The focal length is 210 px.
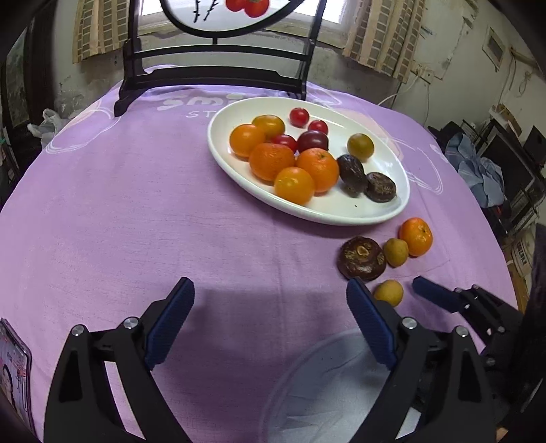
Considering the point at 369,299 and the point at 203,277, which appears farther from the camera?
the point at 203,277

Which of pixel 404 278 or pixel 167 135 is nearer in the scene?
pixel 404 278

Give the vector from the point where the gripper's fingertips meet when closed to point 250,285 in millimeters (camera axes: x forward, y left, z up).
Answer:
(19, 14, -10)

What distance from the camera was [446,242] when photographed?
21.6 cm

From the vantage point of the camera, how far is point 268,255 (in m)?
0.17

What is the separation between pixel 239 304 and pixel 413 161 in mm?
382

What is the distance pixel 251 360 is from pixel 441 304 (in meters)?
0.17

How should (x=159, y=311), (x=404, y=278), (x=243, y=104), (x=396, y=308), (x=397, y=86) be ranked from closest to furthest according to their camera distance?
(x=159, y=311) < (x=396, y=308) < (x=404, y=278) < (x=243, y=104) < (x=397, y=86)

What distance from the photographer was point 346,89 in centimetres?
85.5

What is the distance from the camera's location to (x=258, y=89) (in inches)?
14.16

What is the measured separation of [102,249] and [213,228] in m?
0.10

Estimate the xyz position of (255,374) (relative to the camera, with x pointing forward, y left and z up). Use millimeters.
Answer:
(112, 10, -99)

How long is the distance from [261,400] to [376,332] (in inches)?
3.58

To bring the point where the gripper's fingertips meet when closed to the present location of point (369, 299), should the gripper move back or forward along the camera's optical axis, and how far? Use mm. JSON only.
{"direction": "back", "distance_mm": 42}

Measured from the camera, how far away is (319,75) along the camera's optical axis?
2.668ft

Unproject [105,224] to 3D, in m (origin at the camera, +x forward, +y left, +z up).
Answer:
(0.151, 0.152, 0.000)

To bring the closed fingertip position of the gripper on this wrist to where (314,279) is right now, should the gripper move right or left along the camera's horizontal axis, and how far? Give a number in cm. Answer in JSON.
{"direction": "right", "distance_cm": 3.6}

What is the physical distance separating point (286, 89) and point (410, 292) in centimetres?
38.3

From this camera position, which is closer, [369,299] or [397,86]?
[369,299]

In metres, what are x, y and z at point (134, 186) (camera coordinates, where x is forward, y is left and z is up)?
(0.181, 0.140, 0.039)

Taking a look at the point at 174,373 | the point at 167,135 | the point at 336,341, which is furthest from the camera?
the point at 167,135

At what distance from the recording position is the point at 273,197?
0.16 metres

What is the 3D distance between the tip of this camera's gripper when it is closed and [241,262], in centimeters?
3.6

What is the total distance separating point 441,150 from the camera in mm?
422

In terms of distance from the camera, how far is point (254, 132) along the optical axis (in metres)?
0.20

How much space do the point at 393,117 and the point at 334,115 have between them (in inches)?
10.64

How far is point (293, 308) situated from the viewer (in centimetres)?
14.4
